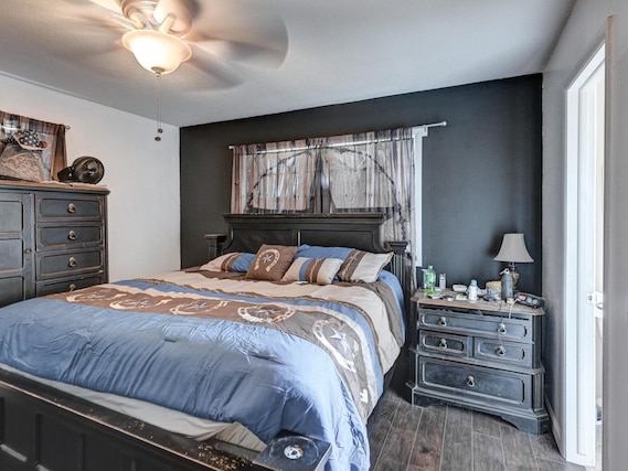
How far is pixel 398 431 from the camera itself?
2.32m

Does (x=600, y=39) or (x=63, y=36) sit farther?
(x=63, y=36)

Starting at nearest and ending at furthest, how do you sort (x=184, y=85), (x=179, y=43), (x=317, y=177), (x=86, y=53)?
(x=179, y=43)
(x=86, y=53)
(x=184, y=85)
(x=317, y=177)

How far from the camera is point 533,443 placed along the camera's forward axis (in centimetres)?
223

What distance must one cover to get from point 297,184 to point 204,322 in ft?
7.93

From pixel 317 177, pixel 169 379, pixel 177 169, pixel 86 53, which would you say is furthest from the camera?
pixel 177 169

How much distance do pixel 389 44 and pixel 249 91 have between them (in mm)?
1403

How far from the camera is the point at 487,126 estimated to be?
308 centimetres

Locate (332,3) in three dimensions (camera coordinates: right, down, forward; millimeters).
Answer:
(101, -1286, 1964)

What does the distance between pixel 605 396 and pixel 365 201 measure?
2.40 metres

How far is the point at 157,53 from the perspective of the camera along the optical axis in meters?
2.02

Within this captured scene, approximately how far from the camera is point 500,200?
3035 millimetres

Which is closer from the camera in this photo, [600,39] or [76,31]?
[600,39]

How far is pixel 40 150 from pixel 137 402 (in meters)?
2.60

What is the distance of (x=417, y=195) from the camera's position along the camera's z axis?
331 centimetres

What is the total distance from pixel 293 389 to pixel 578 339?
1.79 m

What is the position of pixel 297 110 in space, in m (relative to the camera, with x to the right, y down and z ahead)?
(-0.19, -1.38, 3.91)

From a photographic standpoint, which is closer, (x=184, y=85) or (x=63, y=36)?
(x=63, y=36)

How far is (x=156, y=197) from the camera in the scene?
14.2 ft

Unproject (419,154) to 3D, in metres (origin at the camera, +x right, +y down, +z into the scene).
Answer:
(0.98, -0.75, 3.31)

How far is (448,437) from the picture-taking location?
2272mm

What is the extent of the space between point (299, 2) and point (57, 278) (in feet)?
9.20

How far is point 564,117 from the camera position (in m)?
2.15
